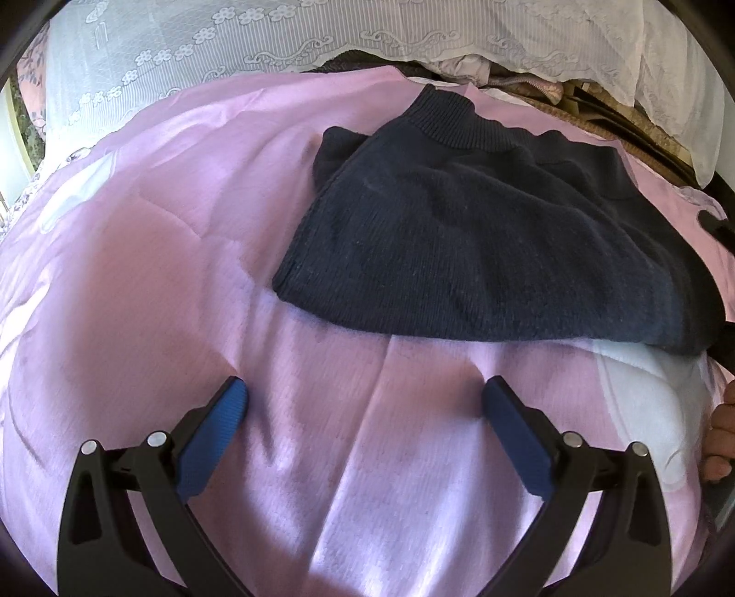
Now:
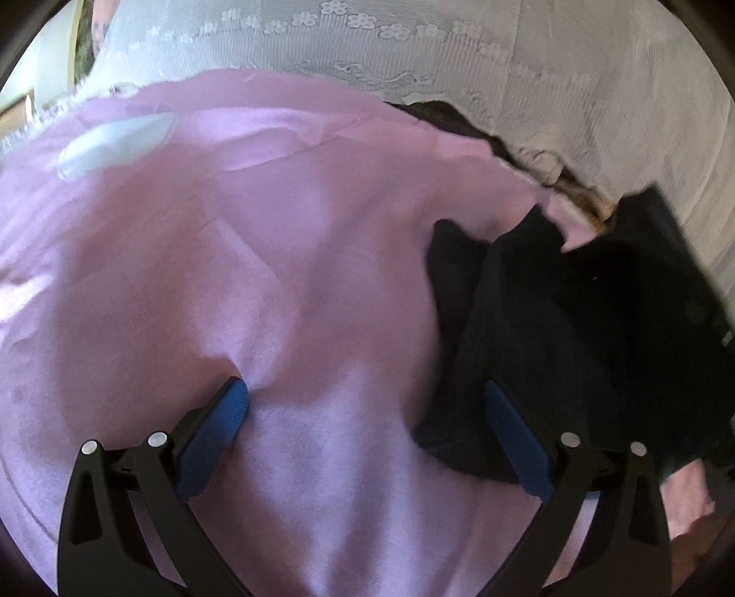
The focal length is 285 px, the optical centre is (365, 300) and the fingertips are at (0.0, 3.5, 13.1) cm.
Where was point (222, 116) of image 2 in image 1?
[148, 136]
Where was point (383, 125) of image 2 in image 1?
[282, 88]
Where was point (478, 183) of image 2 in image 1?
[380, 100]
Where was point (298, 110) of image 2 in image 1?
[207, 106]
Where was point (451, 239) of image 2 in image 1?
[337, 142]
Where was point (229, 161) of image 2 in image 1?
[152, 164]
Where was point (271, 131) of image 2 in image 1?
[186, 130]
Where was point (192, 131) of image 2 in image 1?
[128, 156]
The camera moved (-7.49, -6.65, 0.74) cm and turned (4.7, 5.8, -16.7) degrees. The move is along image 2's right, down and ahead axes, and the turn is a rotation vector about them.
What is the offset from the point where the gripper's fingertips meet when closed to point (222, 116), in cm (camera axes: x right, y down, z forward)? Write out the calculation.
In image 1: (148, 136)
Lens distortion: too large to triangulate
Depth ≈ 19.5 cm
Right of the camera ≈ -13.2 cm
Down from the camera ≈ -16.9 cm
Offset = (right, down, depth) - fingertips = (-13.2, -16.9, 19.5) - (0.0, 3.5, 13.1) = (-13.2, -20.4, 6.4) cm
Between the fingers? no
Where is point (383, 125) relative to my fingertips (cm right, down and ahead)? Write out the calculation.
In image 1: (282, 88)
Lens distortion: too large to triangulate
Depth ≈ 27.0 cm
Right of the camera ≈ 1.9 cm
Down from the camera ≈ -19.4 cm
Offset = (right, down, depth) - fingertips = (1.9, -19.4, 27.0) - (0.0, 3.5, 13.1) = (1.9, -22.9, 13.9) cm
Between the fingers? no
